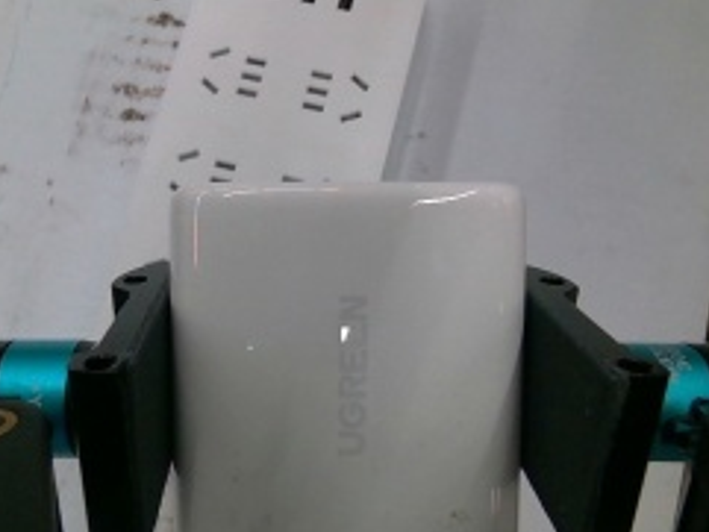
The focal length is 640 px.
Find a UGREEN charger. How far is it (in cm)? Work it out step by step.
Pixel: (345, 283)
Endpoints: (177, 371), (519, 371)
Size in pixels = 519 − 177 = 342 px
Physical size ≈ 4.0 cm
Distance = focal length × physical size ÷ size in pixels = 640 × 4.0 ÷ 342 = 7.5 cm
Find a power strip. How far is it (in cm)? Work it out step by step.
Pixel: (286, 83)
Endpoints: (169, 79), (389, 134)
Size in pixels = √((389 − 169)² + (134 − 79)²) = 227 px
Physical size ≈ 8.4 cm
Distance = focal length × physical size ÷ size in pixels = 640 × 8.4 ÷ 227 = 23.7 cm
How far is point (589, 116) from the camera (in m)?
0.256
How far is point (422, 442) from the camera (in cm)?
7.4
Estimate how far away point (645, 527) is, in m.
0.226
